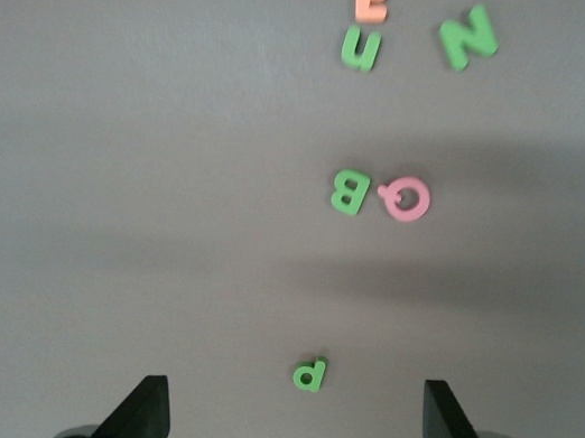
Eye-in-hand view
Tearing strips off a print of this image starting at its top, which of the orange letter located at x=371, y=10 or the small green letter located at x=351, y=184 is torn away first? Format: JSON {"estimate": "the orange letter"}
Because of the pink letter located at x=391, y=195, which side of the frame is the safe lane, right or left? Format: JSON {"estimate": "left"}
